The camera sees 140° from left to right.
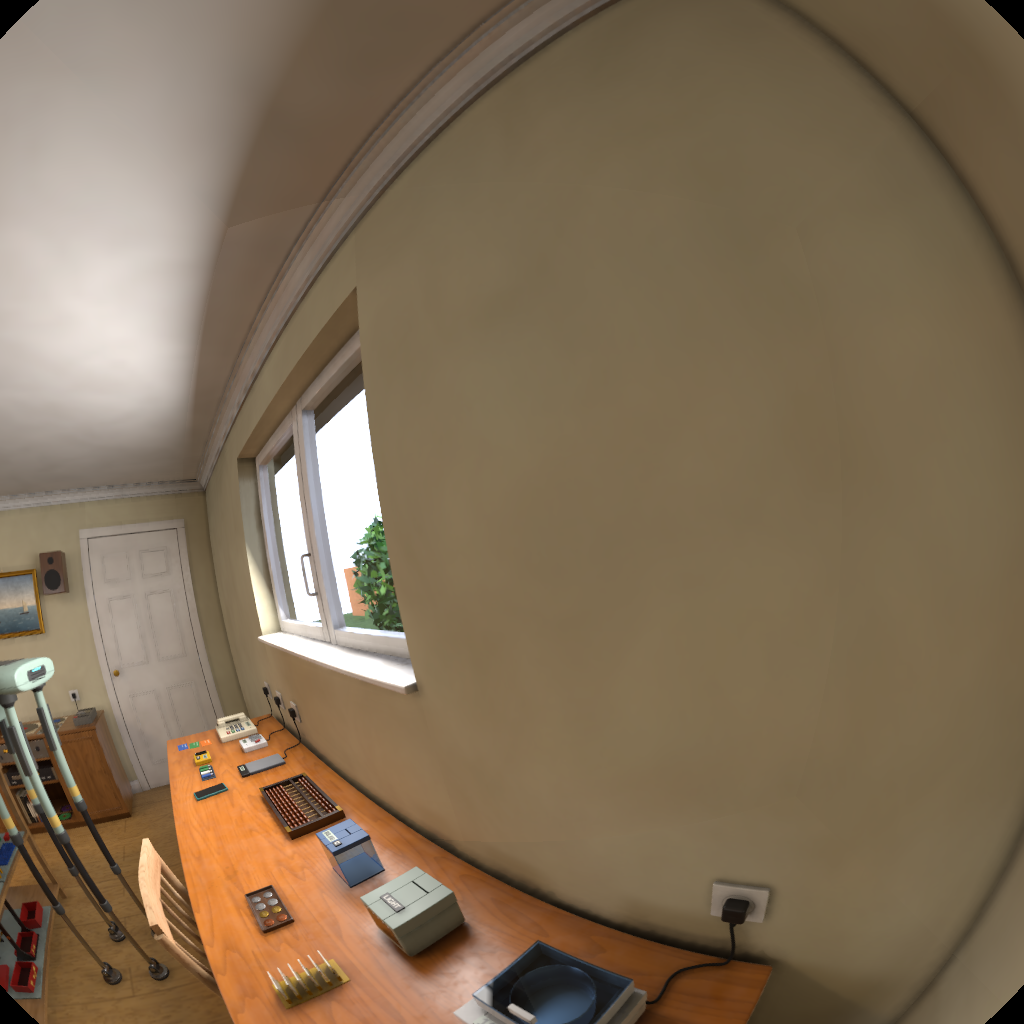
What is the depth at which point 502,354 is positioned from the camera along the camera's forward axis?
0.551 metres

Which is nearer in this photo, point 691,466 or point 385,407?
point 691,466

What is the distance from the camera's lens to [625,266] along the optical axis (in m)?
0.414

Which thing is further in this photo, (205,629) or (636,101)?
(205,629)

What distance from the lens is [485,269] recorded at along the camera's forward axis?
55.8 centimetres

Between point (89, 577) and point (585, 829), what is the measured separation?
3583mm

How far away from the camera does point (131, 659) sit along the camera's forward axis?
2109 mm

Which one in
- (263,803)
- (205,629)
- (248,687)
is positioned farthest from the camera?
(205,629)

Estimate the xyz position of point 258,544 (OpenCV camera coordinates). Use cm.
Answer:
(-123.7, 15.9, 179.1)

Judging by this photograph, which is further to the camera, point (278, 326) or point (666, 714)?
point (278, 326)

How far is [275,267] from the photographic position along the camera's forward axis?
3.202 ft

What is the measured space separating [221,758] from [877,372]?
2.212 m

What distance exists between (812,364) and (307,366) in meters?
1.278

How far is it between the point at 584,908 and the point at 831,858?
19.02 inches

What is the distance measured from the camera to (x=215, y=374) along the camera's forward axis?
1.437 metres

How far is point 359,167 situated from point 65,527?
11.025ft

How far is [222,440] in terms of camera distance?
6.571 ft

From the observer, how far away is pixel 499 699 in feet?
2.020

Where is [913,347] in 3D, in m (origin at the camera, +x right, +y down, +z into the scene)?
(0.353, -0.145, 0.228)

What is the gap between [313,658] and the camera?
1118 millimetres

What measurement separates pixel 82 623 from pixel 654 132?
12.856ft

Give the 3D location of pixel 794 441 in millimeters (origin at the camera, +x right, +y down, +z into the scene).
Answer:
(259, -65, 322)

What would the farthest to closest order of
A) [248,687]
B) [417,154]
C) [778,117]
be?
[248,687] → [417,154] → [778,117]
